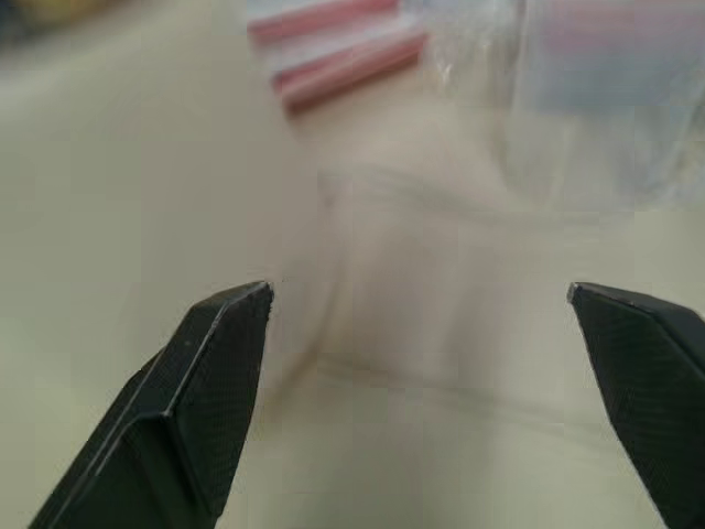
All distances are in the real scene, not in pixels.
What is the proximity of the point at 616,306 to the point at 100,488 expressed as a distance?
3.49 inches

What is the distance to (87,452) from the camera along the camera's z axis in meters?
0.054

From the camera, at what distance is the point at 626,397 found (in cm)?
7.8

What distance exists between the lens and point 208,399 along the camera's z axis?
6.6 centimetres

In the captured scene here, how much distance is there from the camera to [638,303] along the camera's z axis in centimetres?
7.8

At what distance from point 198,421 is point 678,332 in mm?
75

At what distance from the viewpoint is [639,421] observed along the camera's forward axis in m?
0.074

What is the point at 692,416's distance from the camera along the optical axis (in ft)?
0.206

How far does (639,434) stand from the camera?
0.074 meters

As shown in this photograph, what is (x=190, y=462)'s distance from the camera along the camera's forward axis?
6.1 centimetres

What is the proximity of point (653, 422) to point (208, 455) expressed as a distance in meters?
0.072

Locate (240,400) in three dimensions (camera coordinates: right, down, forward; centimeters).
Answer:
(-1.9, 2.5, 7.8)

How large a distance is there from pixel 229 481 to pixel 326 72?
0.336m

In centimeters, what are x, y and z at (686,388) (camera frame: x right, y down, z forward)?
(5.1, 1.9, 6.3)

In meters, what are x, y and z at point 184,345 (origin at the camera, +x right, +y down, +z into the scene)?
(-0.025, 0.013, 0.067)

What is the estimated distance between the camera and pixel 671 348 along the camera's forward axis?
67 millimetres

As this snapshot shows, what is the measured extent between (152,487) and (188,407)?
0.011 m
